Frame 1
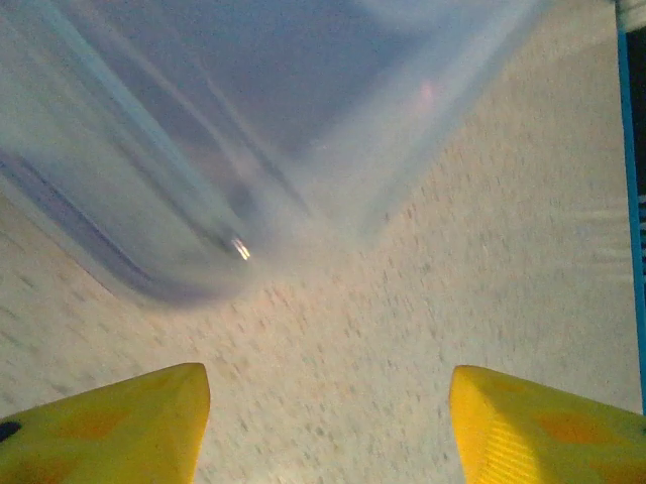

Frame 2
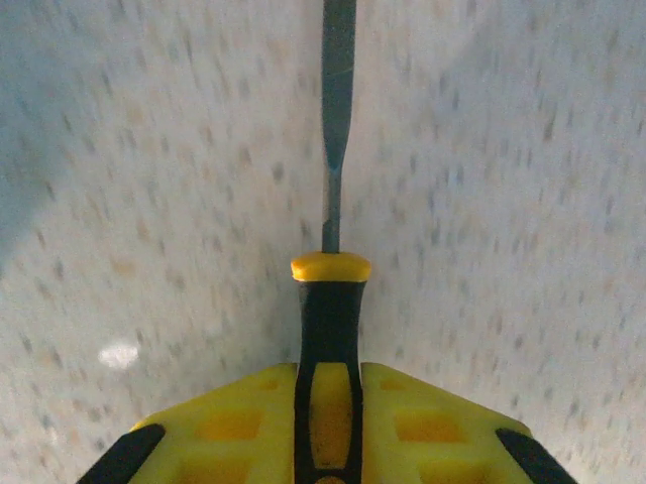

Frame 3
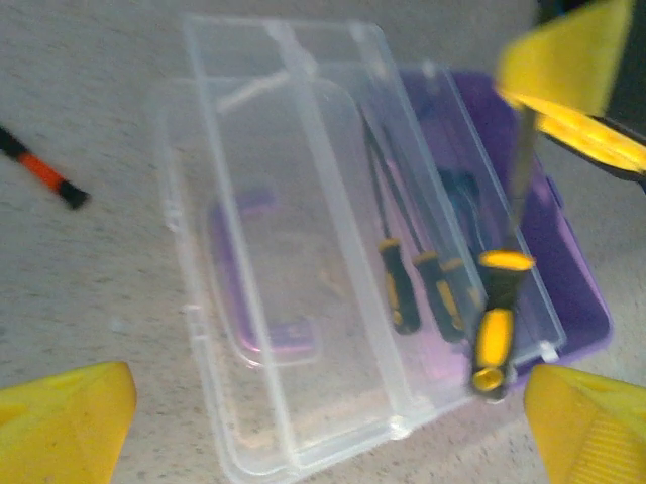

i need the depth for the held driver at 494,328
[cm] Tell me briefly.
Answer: Maybe 15.2 cm.
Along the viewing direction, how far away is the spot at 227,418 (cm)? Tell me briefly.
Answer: I'd say 26.6 cm.
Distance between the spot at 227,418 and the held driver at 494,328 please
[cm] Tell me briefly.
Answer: It comes to 19.5 cm.
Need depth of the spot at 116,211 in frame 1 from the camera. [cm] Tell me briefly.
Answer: I'd say 15.1 cm.
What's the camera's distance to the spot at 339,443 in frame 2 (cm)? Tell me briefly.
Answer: Its depth is about 8.2 cm.
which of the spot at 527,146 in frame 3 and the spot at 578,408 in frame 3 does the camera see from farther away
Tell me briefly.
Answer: The spot at 527,146 in frame 3 is the more distant one.
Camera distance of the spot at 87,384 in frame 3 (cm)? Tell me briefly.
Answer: 7.7 cm.
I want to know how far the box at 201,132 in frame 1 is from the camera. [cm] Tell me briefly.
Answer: The camera is 17.2 cm from the box at 201,132 in frame 1.
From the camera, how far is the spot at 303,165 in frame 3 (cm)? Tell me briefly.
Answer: 35.5 cm or so.
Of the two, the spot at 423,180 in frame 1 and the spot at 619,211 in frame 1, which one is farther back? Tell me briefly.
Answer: The more distant is the spot at 619,211 in frame 1.
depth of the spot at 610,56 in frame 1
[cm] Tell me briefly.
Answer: Roughly 47.3 cm.
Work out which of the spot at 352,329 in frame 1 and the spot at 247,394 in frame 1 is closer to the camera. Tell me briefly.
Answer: The spot at 247,394 in frame 1 is nearer the lens.
